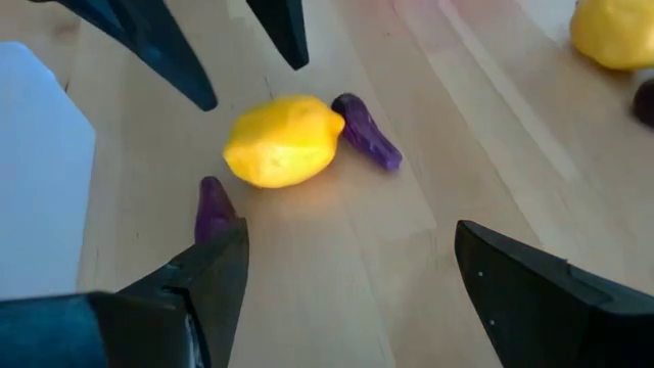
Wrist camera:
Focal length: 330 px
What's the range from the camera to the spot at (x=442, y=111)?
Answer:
about 9.0 in
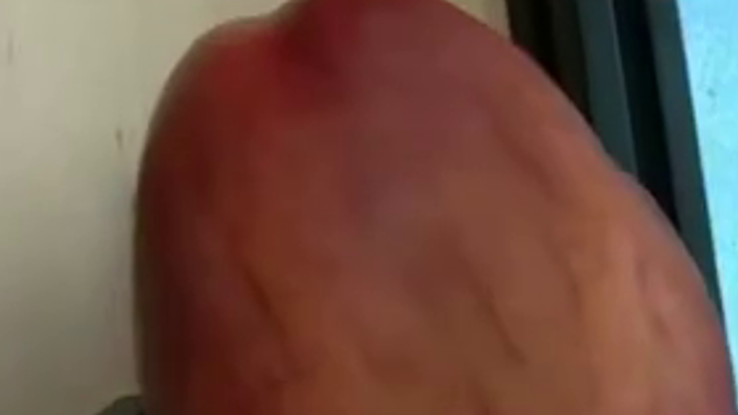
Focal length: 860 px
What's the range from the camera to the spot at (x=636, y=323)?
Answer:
about 3.1 in
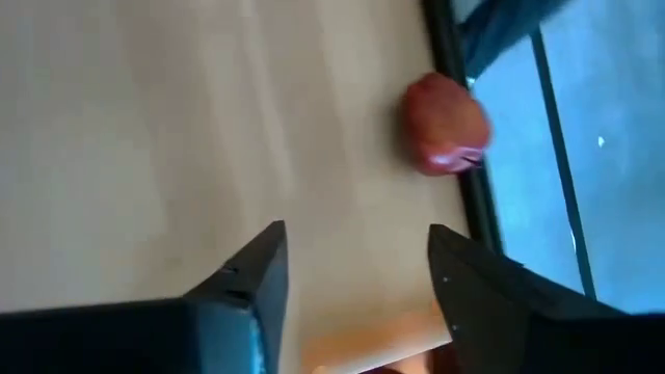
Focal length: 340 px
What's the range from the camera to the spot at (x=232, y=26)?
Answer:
about 9.6 in
